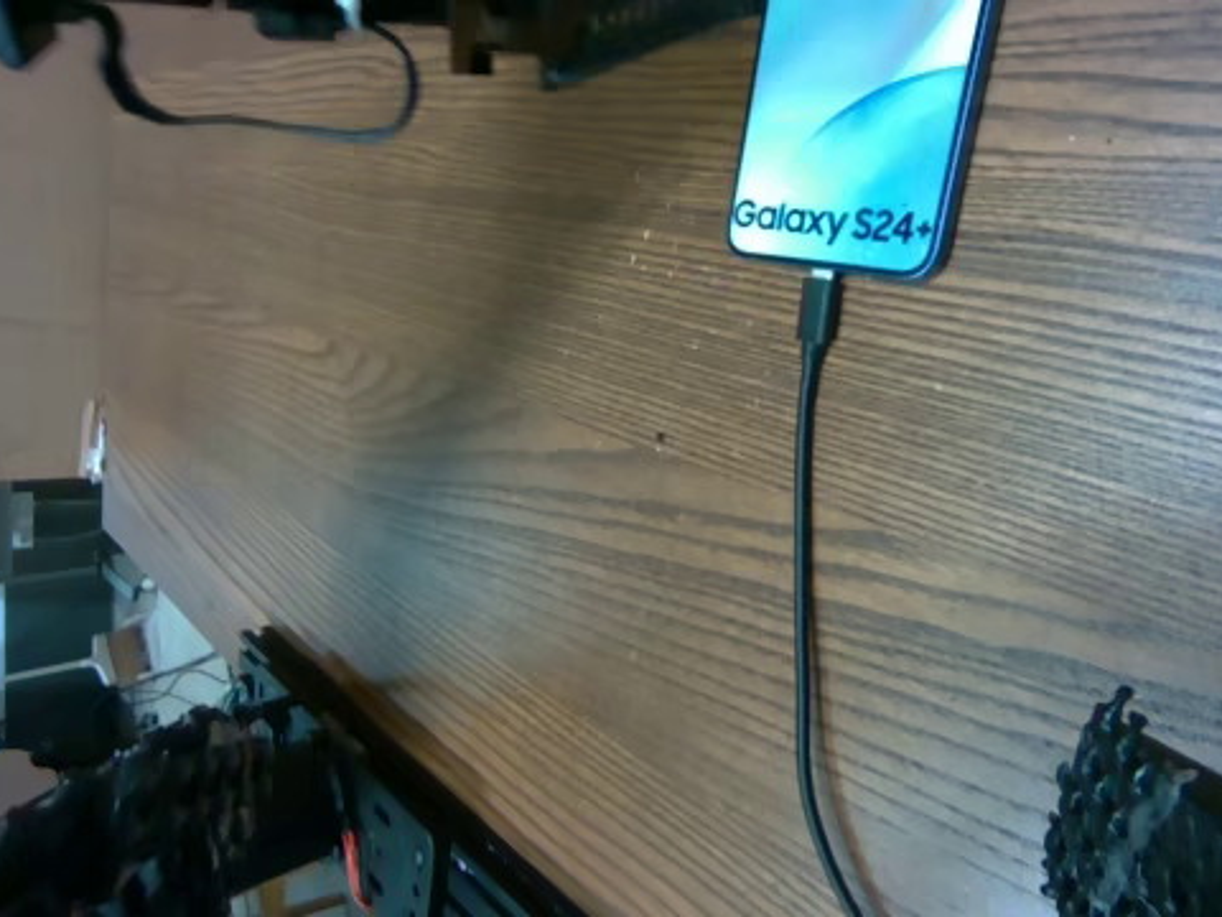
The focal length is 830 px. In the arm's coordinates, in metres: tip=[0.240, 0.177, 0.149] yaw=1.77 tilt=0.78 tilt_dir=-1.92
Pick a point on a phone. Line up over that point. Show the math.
Phone: at (869, 72)
Going straight down, the gripper lands at: (1067, 564)
Error right in the image ≈ -0.054 m
Error up in the image ≈ 0.138 m
Image right, in the arm's axes = (cos(yaw), sin(yaw)) = (cos(1.77), sin(1.77)) = (-0.198, 0.980)
Image up, in the arm's axes = (-sin(yaw), cos(yaw)) = (-0.980, -0.198)
Move = error right × image right + error up × image up = -0.054 × (-0.198, 0.980) + 0.138 × (-0.980, -0.198) = (-0.125, -0.080) m
New position = tip + move = (0.240, 0.177) + (-0.125, -0.080) = (0.115, 0.097) m
Distance to move = √((-0.125)² + (-0.080)²) = 0.148 m
Lined up to begin with (within 0.02 m)? 0.148 ≥ 0.02, so no
